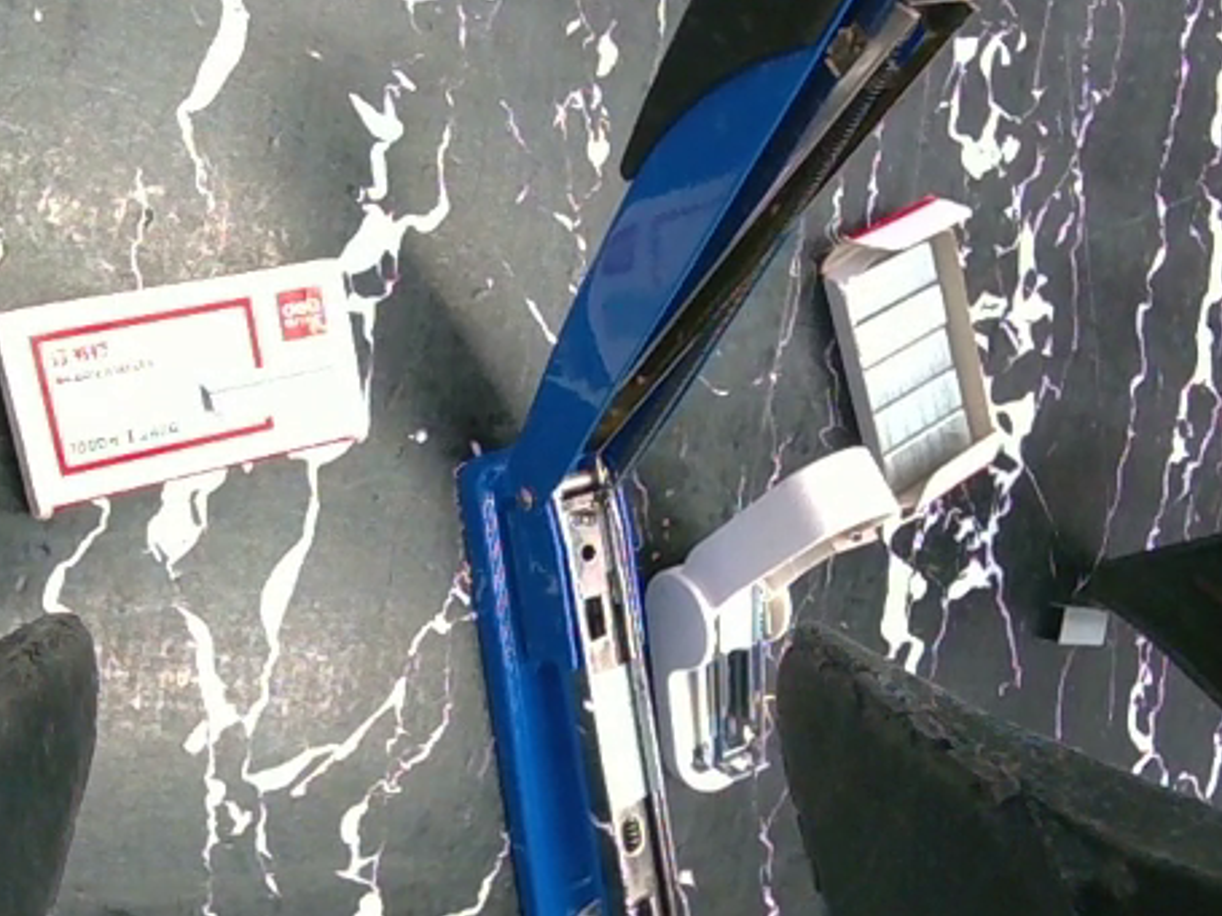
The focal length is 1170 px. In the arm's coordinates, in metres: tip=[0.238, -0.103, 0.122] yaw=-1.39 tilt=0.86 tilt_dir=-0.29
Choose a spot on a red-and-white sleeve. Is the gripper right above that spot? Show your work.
Red-and-white sleeve: at (181, 382)
Going straight down, the gripper lands at: (195, 530)
Gap right in the picture ≈ -0.005 m
Gap up in the picture ≈ 0.031 m
Picture right, in the arm's axes = (cos(yaw), sin(yaw)) = (cos(-1.39), sin(-1.39)) = (0.180, -0.984)
Picture up, in the arm's axes = (-sin(yaw), cos(yaw)) = (0.984, 0.180)
Move = gap right × picture right + gap up × picture up = -0.005 × (0.180, -0.984) + 0.031 × (0.984, 0.180) = (0.030, 0.010) m
Goal = tip + move = (0.238, -0.103) + (0.030, 0.010) = (0.268, -0.093) m
Length of the move = √(0.030² + 0.010²) = 0.032 m
Lined up (within 0.02 m)? 0.032 ≥ 0.02, so no
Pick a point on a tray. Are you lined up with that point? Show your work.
Tray: at (914, 358)
Going straight down, the gripper lands at: (195, 530)
Gap right in the picture ≈ 0.206 m
Gap up in the picture ≈ 0.036 m
Picture right, in the arm's axes = (cos(yaw), sin(yaw)) = (cos(-1.39), sin(-1.39)) = (0.180, -0.984)
Picture up, in the arm's axes = (-sin(yaw), cos(yaw)) = (0.984, 0.180)
Move = gap right × picture right + gap up × picture up = 0.206 × (0.180, -0.984) + 0.036 × (0.984, 0.180) = (0.073, -0.196) m
Goal = tip + move = (0.238, -0.103) + (0.073, -0.196) = (0.311, -0.299) m
Length of the move = √(0.073² + (-0.196)²) = 0.209 m
Lined up (within 0.02 m)? 0.209 ≥ 0.02, so no
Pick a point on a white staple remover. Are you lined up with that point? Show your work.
White staple remover: at (745, 605)
Going straight down, the gripper lands at: (195, 530)
Gap right in the picture ≈ 0.129 m
Gap up in the picture ≈ -0.025 m
Picture right, in the arm's axes = (cos(yaw), sin(yaw)) = (cos(-1.39), sin(-1.39)) = (0.180, -0.984)
Picture up, in the arm's axes = (-sin(yaw), cos(yaw)) = (0.984, 0.180)
Move = gap right × picture right + gap up × picture up = 0.129 × (0.180, -0.984) + (-0.025) × (0.984, 0.180) = (-0.001, -0.131) m
Goal = tip + move = (0.238, -0.103) + (-0.001, -0.131) = (0.237, -0.234) m
Length of the move = √((-0.001)² + (-0.131)²) = 0.131 m
Lined up (within 0.02 m)? 0.131 ≥ 0.02, so no
